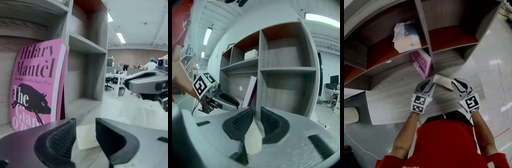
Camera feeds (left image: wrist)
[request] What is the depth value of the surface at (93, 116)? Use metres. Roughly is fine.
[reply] 0.27 metres
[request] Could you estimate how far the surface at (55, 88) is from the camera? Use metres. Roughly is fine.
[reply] 0.13 metres
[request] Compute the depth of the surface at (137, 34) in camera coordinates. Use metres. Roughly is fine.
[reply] 2.60 metres
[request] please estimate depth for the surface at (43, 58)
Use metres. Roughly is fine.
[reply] 0.13 metres
